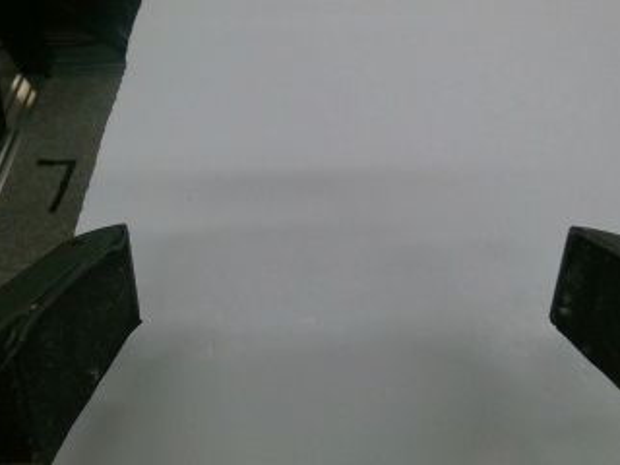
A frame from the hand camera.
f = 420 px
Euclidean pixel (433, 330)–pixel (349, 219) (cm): 4.3
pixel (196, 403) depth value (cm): 10.8
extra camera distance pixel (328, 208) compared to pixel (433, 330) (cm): 2.2
